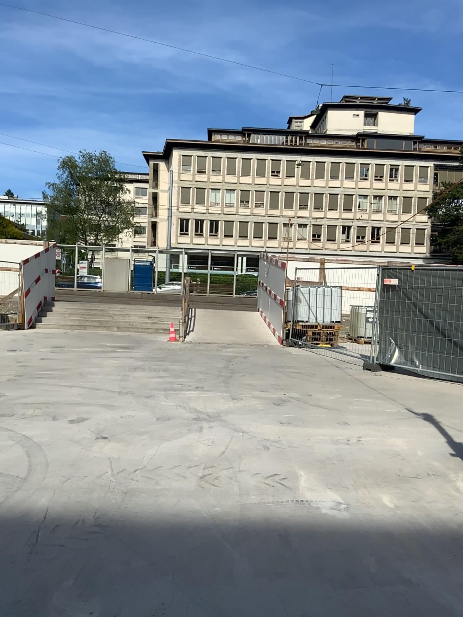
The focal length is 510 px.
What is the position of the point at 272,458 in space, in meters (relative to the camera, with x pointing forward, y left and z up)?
(4.64, -0.38, -1.41)

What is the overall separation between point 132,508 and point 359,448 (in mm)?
2423

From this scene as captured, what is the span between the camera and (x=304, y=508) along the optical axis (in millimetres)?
3662

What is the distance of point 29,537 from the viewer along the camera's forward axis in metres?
3.07

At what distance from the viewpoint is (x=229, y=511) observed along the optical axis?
3.57 m

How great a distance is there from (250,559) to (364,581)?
25.2 inches

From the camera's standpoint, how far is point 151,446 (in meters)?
4.80

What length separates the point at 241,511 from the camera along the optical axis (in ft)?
11.7

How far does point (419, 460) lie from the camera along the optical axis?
15.6ft

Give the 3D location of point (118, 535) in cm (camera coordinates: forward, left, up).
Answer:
(316, 69, -144)

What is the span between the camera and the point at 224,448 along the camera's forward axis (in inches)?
189

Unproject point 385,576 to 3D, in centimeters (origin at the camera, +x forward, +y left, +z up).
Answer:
(288, -87, -154)

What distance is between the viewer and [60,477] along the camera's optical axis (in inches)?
157

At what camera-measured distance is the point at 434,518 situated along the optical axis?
11.8 feet
